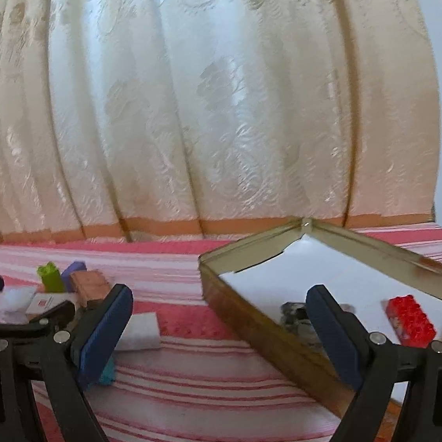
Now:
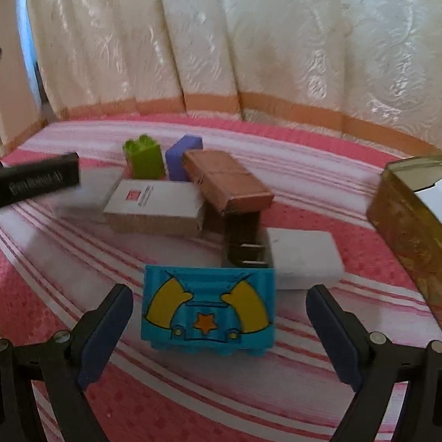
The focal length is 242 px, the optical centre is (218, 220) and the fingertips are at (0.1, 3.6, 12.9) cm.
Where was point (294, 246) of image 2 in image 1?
[131, 323]
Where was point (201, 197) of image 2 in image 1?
[78, 301]
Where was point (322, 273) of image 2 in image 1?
[144, 337]
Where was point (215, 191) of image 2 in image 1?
[82, 296]
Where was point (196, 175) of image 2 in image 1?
[75, 288]
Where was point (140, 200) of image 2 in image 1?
[45, 306]
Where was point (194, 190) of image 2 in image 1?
[76, 298]
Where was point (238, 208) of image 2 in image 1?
[95, 305]
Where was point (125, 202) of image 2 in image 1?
[37, 307]
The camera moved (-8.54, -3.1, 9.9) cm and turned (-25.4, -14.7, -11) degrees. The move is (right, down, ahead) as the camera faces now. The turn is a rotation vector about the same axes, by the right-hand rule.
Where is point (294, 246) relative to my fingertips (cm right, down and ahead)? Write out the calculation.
Match in image 1: (131, 323)
Lens distortion: too large to triangulate
Estimated depth ≈ 14.2 cm
Right of the camera ≈ 4.7 cm
Down from the camera ≈ 1.6 cm
From the fingertips = (right, down, depth) − fingertips = (4.7, 1.6, 14.2) − (0.1, 3.6, 12.9) = (4.6, -2.0, 1.3) cm
Between the fingers? no
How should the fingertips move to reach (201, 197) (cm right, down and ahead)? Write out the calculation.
Match in image 1: (78, 301)
Lens distortion: too large to triangulate
Estimated depth ≈ 17.8 cm
Right of the camera = (x − centre x) × depth ÷ focal length = (201 − 218) × 17.8 ÷ 242 = -1.3 cm
Down from the camera = (y − centre y) × depth ÷ focal length = (197 − 220) × 17.8 ÷ 242 = -1.7 cm
From the fingertips = (right, down, depth) − fingertips = (-1.3, -1.7, 17.8) − (0.1, 3.6, 12.9) = (-1.4, -5.3, 4.9) cm
Between the fingers? no
